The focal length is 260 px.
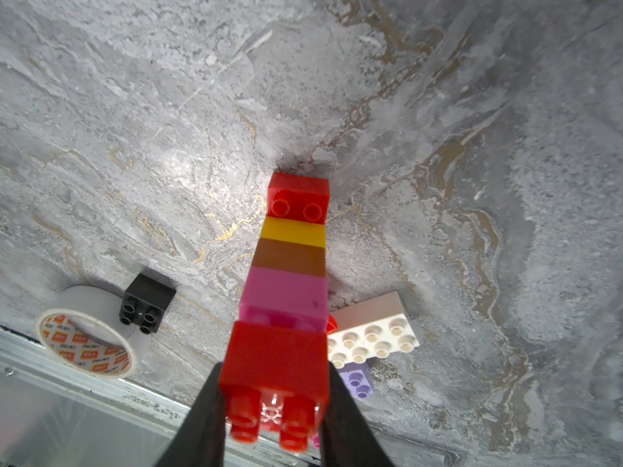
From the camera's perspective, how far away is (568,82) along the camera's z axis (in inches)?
4.51

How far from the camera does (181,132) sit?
0.392ft

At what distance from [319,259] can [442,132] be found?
3.04 inches

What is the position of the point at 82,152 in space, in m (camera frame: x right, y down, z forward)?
(-0.123, -0.041, 0.124)

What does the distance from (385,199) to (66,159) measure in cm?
17.3

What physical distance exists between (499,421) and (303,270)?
0.884ft

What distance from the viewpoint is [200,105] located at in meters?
0.113

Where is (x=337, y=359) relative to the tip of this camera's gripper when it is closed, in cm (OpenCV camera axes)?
(2.9, 3.0, 8.7)

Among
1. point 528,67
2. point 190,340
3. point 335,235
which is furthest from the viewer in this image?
point 190,340

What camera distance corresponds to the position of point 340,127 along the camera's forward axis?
0.395ft

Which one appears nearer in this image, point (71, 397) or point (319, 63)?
point (319, 63)

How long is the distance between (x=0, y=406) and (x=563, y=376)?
0.609 m

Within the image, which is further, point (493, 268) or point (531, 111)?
point (493, 268)

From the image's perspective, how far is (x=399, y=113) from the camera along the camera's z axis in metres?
0.118

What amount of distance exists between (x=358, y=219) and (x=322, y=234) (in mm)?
40

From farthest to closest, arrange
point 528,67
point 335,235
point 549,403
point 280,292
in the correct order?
point 549,403
point 335,235
point 528,67
point 280,292

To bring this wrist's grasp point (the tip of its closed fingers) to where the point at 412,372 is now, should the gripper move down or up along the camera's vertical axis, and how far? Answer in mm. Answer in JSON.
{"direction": "down", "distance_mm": 53}

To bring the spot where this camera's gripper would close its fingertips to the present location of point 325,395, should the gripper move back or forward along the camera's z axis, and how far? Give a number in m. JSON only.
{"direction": "back", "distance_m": 0.023}

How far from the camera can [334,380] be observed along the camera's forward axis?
3.30 inches

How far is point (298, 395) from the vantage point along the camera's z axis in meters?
0.071

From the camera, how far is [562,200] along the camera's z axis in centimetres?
14.2

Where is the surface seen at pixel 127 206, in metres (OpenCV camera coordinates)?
(-0.110, -0.015, 0.141)

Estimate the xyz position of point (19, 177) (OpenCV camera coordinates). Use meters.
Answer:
(-0.172, -0.031, 0.131)

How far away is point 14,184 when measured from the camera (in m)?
0.133

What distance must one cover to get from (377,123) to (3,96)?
0.181 meters

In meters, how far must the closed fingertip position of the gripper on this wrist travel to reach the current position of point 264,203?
0.080

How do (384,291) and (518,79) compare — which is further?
(384,291)
